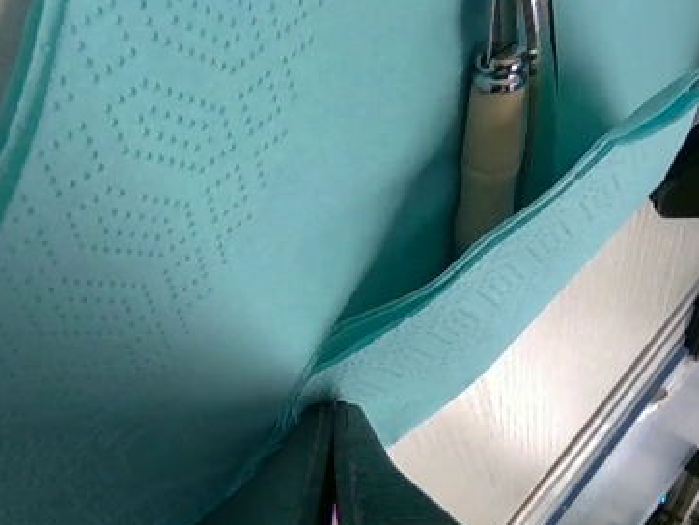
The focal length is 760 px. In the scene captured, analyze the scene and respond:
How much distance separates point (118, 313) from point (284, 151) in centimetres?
3.0

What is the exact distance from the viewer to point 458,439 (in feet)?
0.722

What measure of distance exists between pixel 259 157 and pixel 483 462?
18.3cm

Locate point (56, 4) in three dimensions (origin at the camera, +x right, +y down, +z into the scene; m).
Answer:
(-0.026, -0.023, 0.069)

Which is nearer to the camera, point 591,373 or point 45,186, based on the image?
point 45,186

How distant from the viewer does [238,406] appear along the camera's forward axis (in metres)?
0.120

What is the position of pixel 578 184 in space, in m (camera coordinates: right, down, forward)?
(0.042, -0.014, 0.143)

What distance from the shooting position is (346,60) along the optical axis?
0.100 metres

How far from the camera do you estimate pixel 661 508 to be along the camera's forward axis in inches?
35.94

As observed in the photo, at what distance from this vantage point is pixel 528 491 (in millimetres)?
328

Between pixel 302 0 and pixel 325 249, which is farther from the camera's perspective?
pixel 325 249

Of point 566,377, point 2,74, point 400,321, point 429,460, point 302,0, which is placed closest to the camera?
point 2,74

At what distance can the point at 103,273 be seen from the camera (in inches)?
3.42

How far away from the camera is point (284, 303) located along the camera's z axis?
11.7 centimetres

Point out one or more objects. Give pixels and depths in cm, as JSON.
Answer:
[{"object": "paper napkin", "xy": [199, 143], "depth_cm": 8.8}]

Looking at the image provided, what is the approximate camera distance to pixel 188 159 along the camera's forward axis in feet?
0.290

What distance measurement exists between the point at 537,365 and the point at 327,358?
0.424ft
